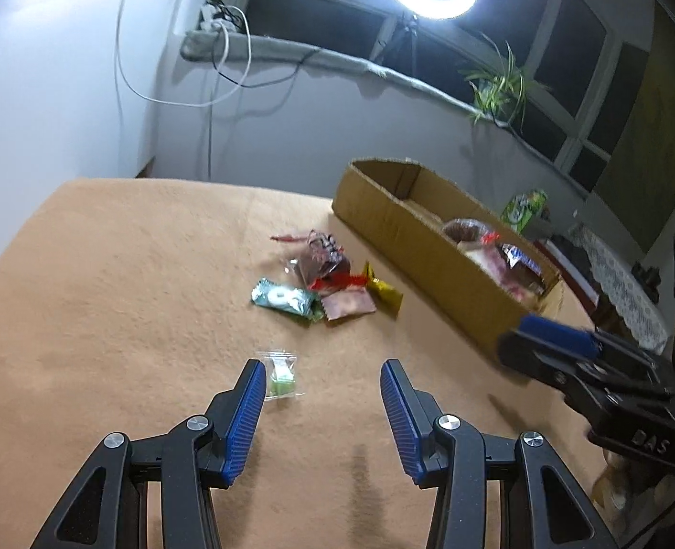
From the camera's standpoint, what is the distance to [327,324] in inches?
8.26

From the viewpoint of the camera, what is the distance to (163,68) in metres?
0.453

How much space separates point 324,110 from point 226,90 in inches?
9.32

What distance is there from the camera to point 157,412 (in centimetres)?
12.2

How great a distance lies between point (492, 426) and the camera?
180 mm

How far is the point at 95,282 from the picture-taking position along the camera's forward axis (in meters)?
0.162

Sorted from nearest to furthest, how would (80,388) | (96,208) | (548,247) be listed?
(80,388)
(96,208)
(548,247)

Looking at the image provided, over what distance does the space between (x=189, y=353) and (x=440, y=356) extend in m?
0.184

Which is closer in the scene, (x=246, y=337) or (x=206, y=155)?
(x=246, y=337)

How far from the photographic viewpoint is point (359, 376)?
0.606ft

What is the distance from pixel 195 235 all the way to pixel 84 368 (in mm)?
147

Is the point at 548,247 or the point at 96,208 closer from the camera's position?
the point at 96,208

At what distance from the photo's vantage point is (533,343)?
11.4 centimetres

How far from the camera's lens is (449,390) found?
7.74 inches

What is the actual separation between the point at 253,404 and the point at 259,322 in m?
0.101

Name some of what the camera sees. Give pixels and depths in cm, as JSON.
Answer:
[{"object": "tan table", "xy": [114, 284], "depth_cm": 16.8}, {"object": "green carton", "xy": [525, 207], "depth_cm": 83.6}, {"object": "plant", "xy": [501, 87], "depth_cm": 59.0}, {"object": "cardboard box", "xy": [405, 240], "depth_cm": 26.5}]

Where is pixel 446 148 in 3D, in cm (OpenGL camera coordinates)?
(31.2, 35.9, -74.0)

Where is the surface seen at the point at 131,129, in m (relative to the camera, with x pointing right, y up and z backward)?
(-0.396, 0.292, -0.418)
